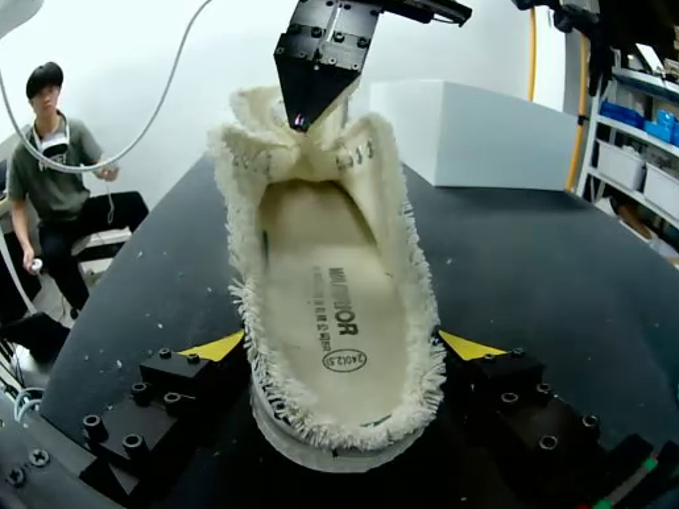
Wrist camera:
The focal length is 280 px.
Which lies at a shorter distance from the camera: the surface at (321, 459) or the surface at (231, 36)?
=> The surface at (321, 459)
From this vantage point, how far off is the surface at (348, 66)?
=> 4.4 inches
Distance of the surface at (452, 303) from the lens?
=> 6.4 inches
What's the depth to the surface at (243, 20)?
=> 38.8 inches
